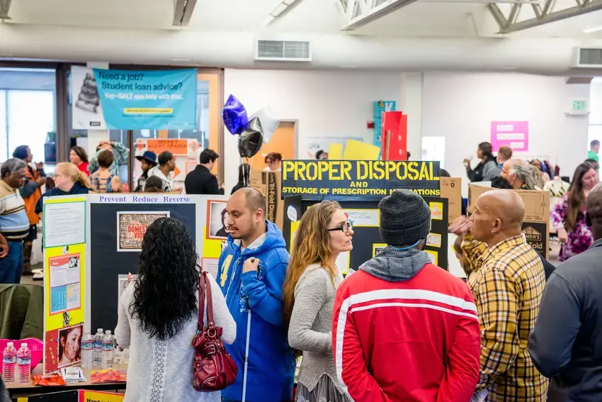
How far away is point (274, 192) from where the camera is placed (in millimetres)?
4426

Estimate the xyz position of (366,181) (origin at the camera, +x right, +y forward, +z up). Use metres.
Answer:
(0.37, 3.80, 0.11)

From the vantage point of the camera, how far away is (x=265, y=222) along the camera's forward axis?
293 cm

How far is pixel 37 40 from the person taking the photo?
7.91m

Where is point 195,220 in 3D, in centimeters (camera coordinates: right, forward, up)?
(-57, 361, -11)

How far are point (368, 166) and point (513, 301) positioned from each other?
159 centimetres

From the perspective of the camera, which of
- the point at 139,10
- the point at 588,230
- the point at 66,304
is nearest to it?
the point at 66,304

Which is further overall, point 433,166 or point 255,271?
point 433,166

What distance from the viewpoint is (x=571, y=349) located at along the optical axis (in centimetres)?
207

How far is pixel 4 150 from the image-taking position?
409 inches

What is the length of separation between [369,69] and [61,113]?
4.84 meters

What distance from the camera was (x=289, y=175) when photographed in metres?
3.78

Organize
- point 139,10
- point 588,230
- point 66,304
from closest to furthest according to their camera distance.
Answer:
point 66,304
point 588,230
point 139,10

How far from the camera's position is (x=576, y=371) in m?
2.11

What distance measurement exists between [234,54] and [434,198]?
517 cm

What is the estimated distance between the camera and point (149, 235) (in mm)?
2391

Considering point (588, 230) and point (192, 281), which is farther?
point (588, 230)

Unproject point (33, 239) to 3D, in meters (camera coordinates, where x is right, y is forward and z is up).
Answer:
(-3.53, 8.82, -0.51)

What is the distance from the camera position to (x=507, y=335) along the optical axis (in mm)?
2348

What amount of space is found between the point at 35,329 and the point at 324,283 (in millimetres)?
2193

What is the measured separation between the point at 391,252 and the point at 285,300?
2.41 ft

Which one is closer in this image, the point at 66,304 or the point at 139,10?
the point at 66,304

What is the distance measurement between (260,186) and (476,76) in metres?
8.72
